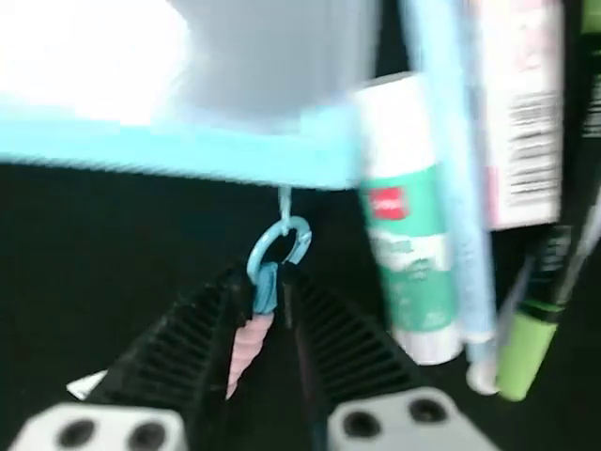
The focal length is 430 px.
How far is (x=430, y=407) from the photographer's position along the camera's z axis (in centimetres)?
7.9

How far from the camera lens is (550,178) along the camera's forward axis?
0.12 meters

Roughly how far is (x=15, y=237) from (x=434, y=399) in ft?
0.43

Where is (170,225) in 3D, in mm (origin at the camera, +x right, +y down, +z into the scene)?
(-39, 2, 134)

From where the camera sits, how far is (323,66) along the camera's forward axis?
0.12 metres

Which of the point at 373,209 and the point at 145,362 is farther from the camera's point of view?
the point at 373,209

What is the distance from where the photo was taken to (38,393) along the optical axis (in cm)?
15.8

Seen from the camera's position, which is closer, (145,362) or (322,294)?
(145,362)

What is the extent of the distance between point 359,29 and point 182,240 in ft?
0.27

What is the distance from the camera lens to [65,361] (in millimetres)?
152

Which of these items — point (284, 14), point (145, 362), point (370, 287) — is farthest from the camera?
point (370, 287)

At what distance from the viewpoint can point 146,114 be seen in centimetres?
12.1

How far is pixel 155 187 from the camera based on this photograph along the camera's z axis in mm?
131

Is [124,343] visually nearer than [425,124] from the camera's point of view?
No

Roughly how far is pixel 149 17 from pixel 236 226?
0.06 m

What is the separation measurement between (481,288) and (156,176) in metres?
0.11

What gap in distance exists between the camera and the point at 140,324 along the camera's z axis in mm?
148

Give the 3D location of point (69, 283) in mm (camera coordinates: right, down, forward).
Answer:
(-75, 21, 141)

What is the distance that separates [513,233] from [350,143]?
63 millimetres

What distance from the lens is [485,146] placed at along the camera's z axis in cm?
12.0

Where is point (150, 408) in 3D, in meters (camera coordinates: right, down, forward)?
(-0.027, 0.035, 0.079)

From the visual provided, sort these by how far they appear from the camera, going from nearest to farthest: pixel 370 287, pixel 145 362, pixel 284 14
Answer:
pixel 145 362, pixel 284 14, pixel 370 287

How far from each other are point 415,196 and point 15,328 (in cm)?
14.1
